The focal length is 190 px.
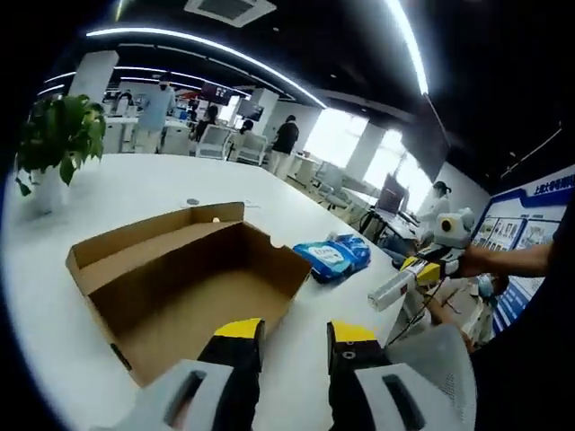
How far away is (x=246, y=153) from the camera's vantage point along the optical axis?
9.643 ft

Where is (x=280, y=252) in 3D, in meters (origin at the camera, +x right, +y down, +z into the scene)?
(-0.026, 0.033, 0.322)

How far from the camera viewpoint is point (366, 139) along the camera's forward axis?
12.971 ft

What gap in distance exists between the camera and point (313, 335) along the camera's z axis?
0.29 metres

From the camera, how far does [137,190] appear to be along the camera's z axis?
1.316ft

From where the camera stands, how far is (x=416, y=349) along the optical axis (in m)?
0.25

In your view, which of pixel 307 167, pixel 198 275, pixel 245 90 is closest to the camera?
pixel 198 275

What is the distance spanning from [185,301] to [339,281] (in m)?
0.35

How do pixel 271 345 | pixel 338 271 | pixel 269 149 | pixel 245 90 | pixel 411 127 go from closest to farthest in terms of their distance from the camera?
1. pixel 271 345
2. pixel 338 271
3. pixel 411 127
4. pixel 269 149
5. pixel 245 90

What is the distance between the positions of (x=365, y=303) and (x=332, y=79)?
4336 millimetres

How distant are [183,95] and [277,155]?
4.15 meters

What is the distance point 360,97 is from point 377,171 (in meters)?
1.81

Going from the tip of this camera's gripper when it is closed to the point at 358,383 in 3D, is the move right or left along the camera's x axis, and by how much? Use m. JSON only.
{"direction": "right", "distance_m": 0.025}

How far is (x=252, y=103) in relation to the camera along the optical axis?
2.72 meters

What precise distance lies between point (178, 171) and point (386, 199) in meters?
1.08

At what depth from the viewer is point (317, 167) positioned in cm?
424.5

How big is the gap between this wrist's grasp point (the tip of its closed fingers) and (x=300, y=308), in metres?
0.23

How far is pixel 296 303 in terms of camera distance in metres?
0.34

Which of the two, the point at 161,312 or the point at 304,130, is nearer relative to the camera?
the point at 161,312

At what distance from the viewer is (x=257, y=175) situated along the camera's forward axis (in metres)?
1.02

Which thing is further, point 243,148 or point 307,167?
point 307,167

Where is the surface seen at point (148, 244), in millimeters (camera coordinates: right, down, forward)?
(-238, 18, 239)

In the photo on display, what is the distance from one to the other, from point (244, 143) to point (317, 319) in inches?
122.88

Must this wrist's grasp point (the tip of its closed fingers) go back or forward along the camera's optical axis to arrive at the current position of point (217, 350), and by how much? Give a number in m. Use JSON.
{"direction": "back", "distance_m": 0.060}

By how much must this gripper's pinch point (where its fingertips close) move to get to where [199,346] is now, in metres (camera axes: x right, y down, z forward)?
(-0.123, 0.095, 0.066)

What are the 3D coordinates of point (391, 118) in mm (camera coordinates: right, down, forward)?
(2179, -2641, 3330)
